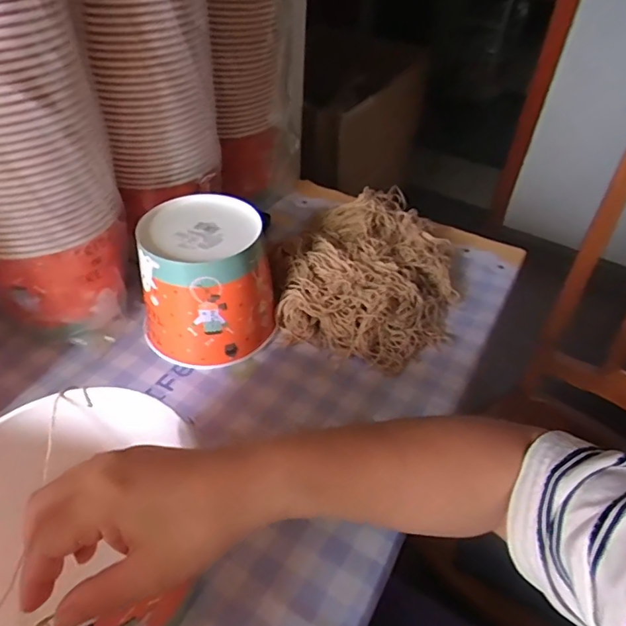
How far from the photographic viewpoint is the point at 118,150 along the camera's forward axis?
22.19 inches

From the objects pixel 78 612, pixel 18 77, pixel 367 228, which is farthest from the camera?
pixel 367 228

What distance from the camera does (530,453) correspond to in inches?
13.08

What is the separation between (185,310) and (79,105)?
0.707ft

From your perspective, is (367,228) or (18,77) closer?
(18,77)

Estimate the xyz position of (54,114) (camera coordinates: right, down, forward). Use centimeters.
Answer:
(-22.3, -17.1, 43.9)

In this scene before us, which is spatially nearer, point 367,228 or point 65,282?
point 65,282

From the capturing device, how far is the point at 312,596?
0.401 meters

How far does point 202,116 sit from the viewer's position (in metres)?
0.591

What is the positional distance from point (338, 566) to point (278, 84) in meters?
0.623

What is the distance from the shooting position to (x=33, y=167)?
44.6cm

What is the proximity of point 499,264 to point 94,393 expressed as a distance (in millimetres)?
625

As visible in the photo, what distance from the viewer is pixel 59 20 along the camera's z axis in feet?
1.370

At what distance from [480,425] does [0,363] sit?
519 millimetres

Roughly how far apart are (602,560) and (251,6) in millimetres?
694

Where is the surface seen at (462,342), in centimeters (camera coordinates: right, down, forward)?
(18.6, 3.7, 63.2)

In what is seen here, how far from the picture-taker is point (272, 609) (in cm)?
39.2

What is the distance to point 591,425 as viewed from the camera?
1005 millimetres

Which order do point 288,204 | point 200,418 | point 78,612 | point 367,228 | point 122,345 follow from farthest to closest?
point 288,204 > point 367,228 > point 122,345 > point 200,418 > point 78,612

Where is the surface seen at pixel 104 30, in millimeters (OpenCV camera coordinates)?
(-202, -273, 492)

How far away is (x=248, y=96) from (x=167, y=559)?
0.654 m

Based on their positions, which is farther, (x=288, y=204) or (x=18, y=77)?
(x=288, y=204)

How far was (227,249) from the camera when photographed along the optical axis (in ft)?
1.721
